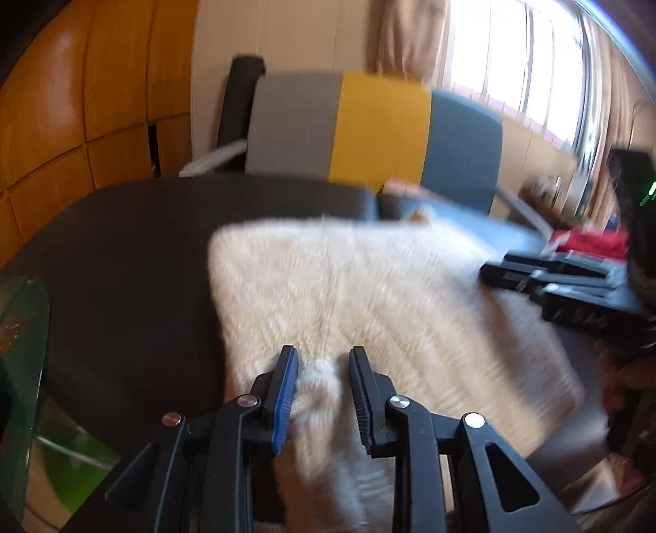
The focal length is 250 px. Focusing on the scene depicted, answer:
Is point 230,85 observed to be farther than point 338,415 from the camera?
Yes

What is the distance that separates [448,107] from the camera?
72.1 centimetres

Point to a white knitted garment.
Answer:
(370, 287)

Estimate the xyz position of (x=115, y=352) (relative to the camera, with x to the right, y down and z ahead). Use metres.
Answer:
(-0.169, 0.057, 0.149)

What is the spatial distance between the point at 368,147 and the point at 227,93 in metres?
0.764

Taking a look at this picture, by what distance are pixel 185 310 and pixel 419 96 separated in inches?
40.11

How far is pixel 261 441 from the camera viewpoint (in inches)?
2.48

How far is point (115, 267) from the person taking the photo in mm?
226

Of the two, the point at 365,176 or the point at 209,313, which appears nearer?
the point at 209,313

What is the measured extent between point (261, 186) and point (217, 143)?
2.946ft

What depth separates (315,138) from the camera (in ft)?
2.784

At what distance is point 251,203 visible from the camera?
361 mm

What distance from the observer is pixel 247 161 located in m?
0.967

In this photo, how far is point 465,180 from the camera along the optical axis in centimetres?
86.0

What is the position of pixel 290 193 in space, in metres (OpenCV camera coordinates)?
(-0.054, -0.149, 0.401)

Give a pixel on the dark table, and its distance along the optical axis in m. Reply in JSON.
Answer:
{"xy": [122, 246], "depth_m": 0.261}

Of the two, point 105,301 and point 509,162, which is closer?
point 105,301

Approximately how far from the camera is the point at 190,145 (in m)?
1.228

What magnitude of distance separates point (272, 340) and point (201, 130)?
1.553 metres
